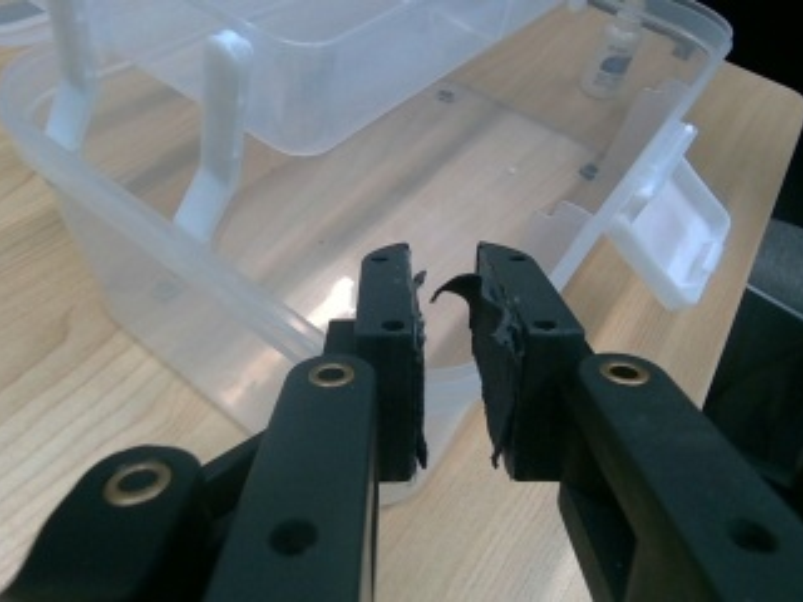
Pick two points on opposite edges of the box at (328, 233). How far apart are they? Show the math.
Physical size ≈ 27.1 cm
Endpoints: (71, 233), (726, 233)
Size in the image = 726 - 71 = 655 px
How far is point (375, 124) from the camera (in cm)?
36.6
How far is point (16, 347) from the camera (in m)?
0.23
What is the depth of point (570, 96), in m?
0.39
